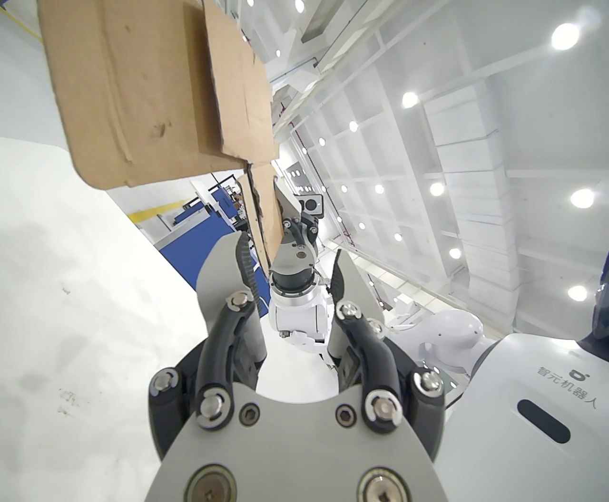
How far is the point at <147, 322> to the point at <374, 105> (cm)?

640.3

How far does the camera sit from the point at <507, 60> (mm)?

2776

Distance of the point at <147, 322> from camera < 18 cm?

Nope

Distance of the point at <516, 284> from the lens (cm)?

486.7

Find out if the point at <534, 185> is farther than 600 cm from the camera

Nope

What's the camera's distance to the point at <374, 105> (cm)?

519.7

